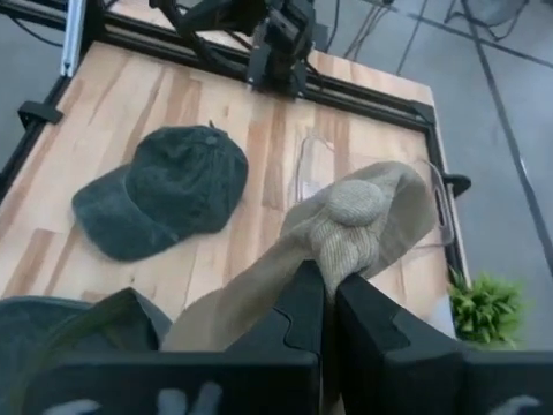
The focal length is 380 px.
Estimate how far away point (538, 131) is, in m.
2.620
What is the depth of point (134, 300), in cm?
45.3
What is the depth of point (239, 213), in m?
0.614
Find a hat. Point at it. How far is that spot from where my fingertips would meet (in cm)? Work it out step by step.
Where the fingertips would meet: at (324, 273), depth ≈ 10.9 cm
Hat: at (165, 200), depth ≈ 51.4 cm
Ahead = object depth - fingertip depth = 51.4 - 10.9 = 40.5 cm
Right of the fingertips ≈ -17.9 cm
Down from the fingertips ≈ -3.2 cm
Total distance = √(ahead² + right² + down²) = √(40.5² + (-17.9)² + (-3.2)²) = 44.4 cm
